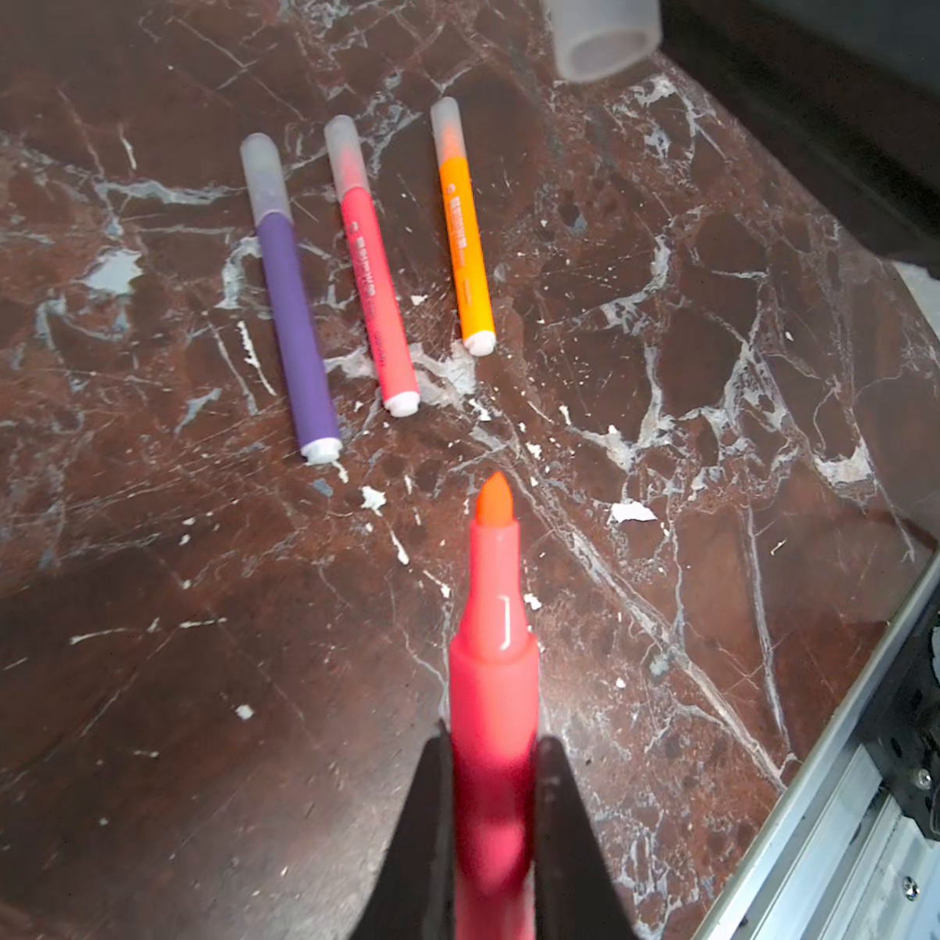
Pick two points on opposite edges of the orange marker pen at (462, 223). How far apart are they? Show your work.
True size ≈ 13.8 cm
Opposite edges: (444, 97), (481, 355)
Apparent size = √((481 − 444)² + (355 − 97)²) = 261 px
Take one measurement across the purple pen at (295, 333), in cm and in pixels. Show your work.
True size ≈ 13.8 cm
Opposite edges: (252, 134), (324, 463)
Apparent size = √((324 − 252)² + (463 − 134)²) = 337 px
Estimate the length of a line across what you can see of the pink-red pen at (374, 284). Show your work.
True size ≈ 13.8 cm
Opposite edges: (336, 117), (405, 415)
Apparent size = √((405 − 336)² + (415 − 117)²) = 306 px
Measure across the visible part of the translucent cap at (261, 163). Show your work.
True size ≈ 3.5 cm
Opposite edges: (255, 134), (271, 212)
Apparent size = √((271 − 255)² + (212 − 134)²) = 80 px
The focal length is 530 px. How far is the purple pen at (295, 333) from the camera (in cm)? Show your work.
Distance from the camera = focal length × true size / apparent size = 530 × 13.8 / 337 = 21.7 cm
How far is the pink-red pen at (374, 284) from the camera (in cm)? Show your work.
Distance from the camera = focal length × true size / apparent size = 530 × 13.8 / 306 = 23.9 cm
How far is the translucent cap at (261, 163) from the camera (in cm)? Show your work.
Distance from the camera = focal length × true size / apparent size = 530 × 3.5 / 80 = 23.2 cm
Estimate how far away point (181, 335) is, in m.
0.20
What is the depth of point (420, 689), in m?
0.20
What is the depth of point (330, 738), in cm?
18.8
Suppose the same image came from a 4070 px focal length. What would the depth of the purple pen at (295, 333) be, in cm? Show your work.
Distance from the camera = focal length × true size / apparent size = 4070 × 13.8 / 337 = 166.7 cm
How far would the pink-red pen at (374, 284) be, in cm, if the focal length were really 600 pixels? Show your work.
Distance from the camera = focal length × true size / apparent size = 600 × 13.8 / 306 = 27.1 cm
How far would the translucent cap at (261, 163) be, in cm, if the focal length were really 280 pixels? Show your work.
Distance from the camera = focal length × true size / apparent size = 280 × 3.5 / 80 = 12.2 cm
